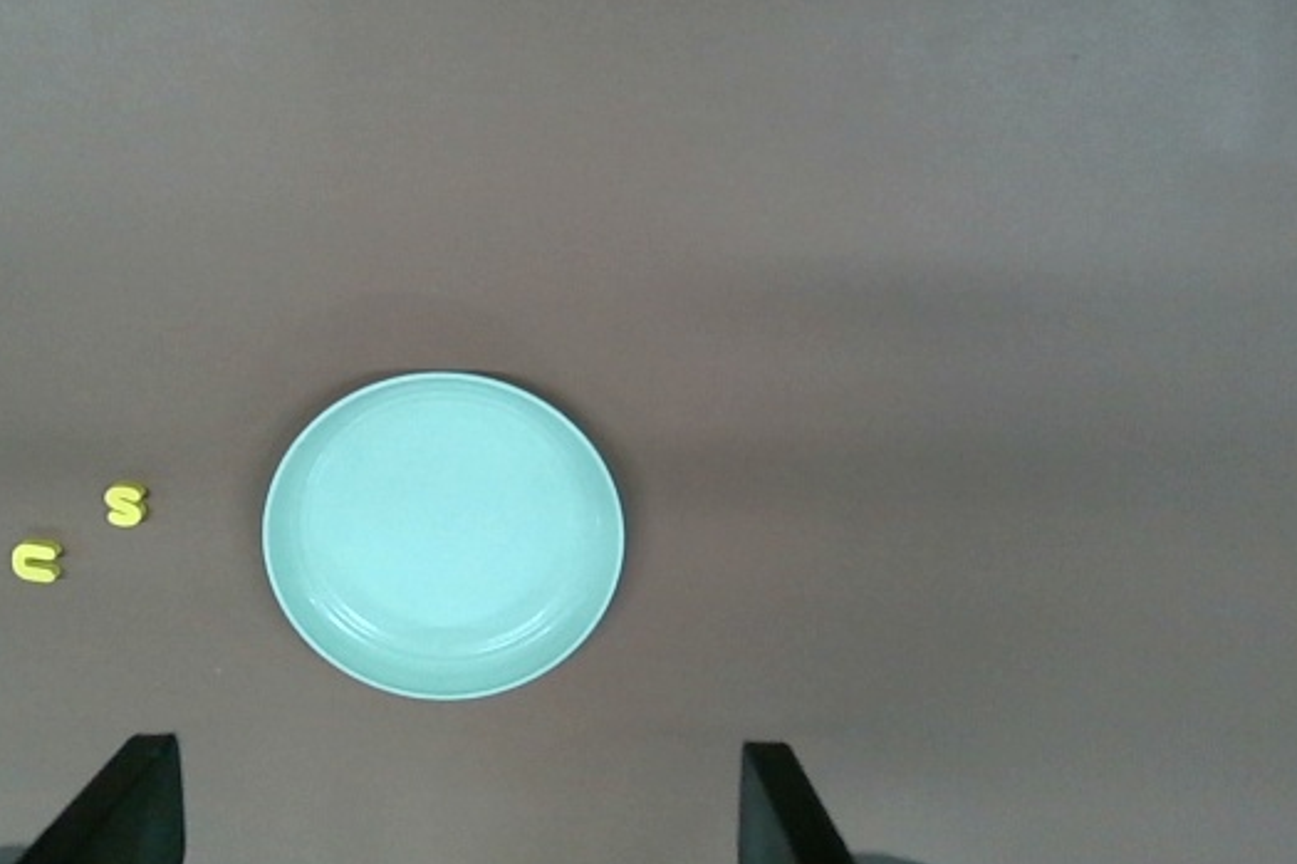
the blue plate at <441, 516> width estimate = 7.8 in
